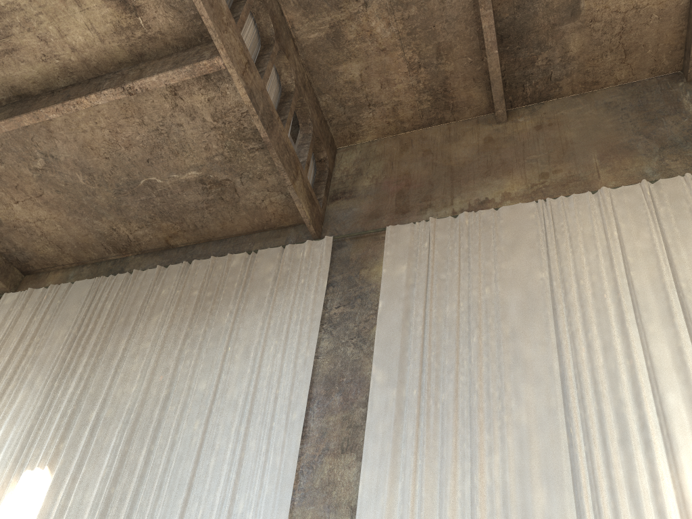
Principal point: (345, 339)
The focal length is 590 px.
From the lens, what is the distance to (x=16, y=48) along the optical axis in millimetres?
9012

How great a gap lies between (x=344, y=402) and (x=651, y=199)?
5383 mm

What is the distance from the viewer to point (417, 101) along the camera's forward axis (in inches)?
450

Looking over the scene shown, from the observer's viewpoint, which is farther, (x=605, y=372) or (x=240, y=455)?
(x=240, y=455)

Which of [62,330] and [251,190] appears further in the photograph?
[62,330]

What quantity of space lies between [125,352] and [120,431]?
172 cm

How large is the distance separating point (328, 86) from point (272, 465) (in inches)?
290

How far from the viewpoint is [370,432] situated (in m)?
7.90

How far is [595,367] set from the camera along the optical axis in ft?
24.2

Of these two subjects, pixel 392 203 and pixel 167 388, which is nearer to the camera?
pixel 167 388

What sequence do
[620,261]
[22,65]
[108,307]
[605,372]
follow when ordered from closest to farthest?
[605,372]
[620,261]
[22,65]
[108,307]

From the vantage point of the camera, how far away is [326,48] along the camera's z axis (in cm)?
1077

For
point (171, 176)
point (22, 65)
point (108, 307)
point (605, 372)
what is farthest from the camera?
point (108, 307)

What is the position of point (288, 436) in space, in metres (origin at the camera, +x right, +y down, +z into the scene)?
(-0.80, 1.36, 8.31)

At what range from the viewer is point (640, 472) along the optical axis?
6.49 meters

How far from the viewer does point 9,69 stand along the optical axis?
30.5ft

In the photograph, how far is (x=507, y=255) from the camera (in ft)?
29.4

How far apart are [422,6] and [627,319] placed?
631cm

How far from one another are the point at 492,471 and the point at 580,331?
227cm

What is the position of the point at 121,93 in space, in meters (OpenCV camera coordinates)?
(-3.33, -3.66, 8.83)

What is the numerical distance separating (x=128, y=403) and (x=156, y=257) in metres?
3.74

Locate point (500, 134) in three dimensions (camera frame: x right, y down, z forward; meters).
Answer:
(2.86, -3.79, 10.99)

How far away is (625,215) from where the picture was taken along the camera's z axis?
868cm
